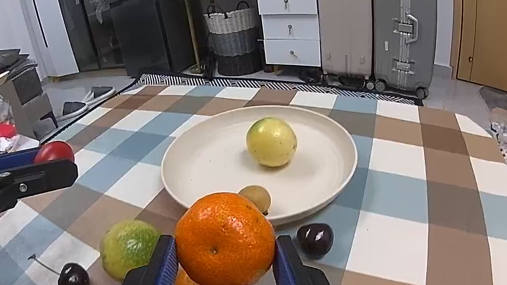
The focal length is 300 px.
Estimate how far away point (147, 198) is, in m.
0.301
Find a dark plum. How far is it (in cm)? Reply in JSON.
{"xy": [315, 241], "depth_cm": 20.3}
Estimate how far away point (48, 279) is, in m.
0.225
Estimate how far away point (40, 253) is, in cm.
25.3
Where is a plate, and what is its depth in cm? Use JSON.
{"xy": [211, 166], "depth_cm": 32.3}
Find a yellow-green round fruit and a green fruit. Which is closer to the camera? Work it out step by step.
Yellow-green round fruit: at (271, 142), depth ≈ 28.1 cm
Green fruit: at (129, 248), depth ≈ 18.8 cm
Compare the depths: 18.8 < 28.1
Answer: green fruit
